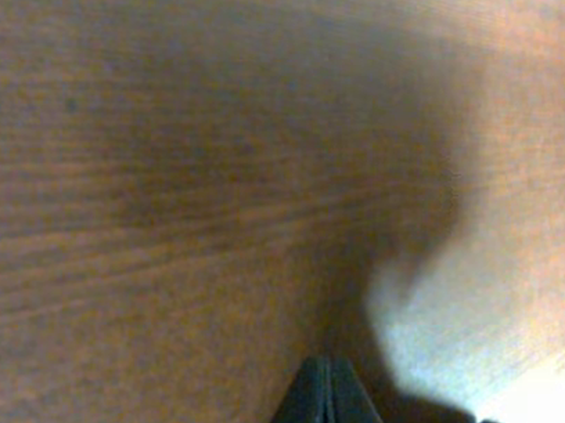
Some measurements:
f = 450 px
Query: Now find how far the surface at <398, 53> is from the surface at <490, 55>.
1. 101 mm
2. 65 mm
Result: 1. 101 mm
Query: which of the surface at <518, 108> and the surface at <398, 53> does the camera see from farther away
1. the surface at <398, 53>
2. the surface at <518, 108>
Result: 2. the surface at <518, 108>
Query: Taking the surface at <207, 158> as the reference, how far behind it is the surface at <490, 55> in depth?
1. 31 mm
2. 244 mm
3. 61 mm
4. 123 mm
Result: 4. 123 mm
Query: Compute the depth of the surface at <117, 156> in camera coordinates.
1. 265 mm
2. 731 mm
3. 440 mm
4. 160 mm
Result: 4. 160 mm
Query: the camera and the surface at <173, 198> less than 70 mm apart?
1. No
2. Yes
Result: 1. No
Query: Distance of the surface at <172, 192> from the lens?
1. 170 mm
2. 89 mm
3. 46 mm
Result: 1. 170 mm
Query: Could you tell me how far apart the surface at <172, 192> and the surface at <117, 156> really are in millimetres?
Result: 22 mm
